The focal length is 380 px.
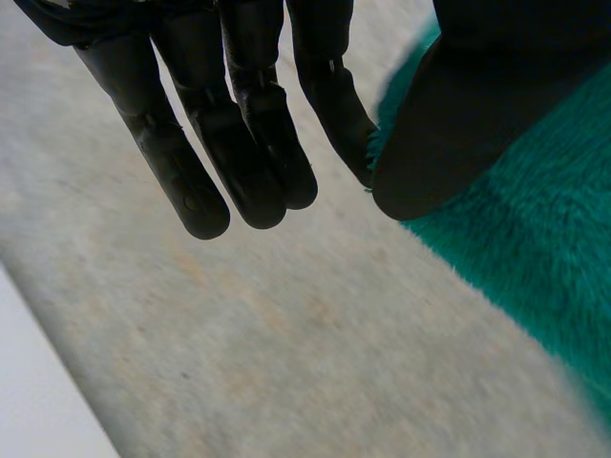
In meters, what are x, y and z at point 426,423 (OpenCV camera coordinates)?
(0.147, 0.235, 0.457)

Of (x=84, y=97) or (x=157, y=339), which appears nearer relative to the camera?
(x=157, y=339)

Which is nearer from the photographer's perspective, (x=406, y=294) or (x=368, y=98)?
(x=406, y=294)

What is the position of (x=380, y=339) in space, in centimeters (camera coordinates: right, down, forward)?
(9.7, 14.0, 49.0)

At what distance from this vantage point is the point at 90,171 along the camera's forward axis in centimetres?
61.3

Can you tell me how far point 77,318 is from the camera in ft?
1.792

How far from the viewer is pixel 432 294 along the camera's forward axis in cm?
49.8

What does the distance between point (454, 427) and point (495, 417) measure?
0.167ft

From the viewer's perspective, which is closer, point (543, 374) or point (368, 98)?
point (543, 374)

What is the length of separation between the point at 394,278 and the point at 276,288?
0.163m

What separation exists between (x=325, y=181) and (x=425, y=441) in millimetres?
366

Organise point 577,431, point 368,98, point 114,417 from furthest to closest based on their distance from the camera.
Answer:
1. point 368,98
2. point 114,417
3. point 577,431

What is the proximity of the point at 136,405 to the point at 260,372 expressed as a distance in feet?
0.578

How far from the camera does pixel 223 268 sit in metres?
0.541

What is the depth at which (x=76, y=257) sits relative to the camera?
57.3cm

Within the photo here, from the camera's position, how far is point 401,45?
612 mm

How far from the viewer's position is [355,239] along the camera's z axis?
531mm

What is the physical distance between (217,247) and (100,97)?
36.3 centimetres

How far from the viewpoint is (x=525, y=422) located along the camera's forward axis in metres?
0.445

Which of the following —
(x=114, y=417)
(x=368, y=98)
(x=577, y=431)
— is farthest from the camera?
(x=368, y=98)

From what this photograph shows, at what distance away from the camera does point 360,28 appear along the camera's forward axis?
631 mm

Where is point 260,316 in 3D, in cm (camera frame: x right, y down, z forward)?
(-6.4, 11.6, 51.6)

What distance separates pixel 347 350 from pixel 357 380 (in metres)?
0.039
